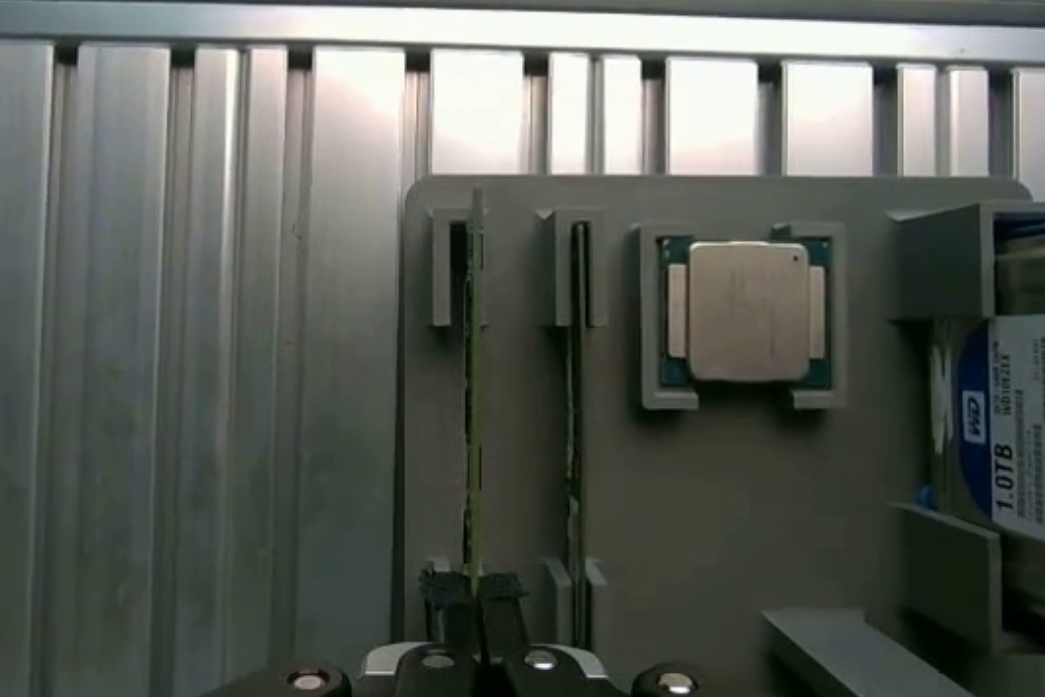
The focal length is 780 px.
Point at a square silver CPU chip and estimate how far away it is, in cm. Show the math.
Location: (747, 301)
Edge pixels: (748, 242), (748, 381)
Span in the image = 381 - 242 = 139 px
Real span: about 4.3 cm
Distance = focal length * real span / span in the image = 780 * 4.3 / 139 = 24.1 cm
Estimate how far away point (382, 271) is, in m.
0.256
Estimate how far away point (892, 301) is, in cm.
25.2
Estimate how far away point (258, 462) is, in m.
0.254
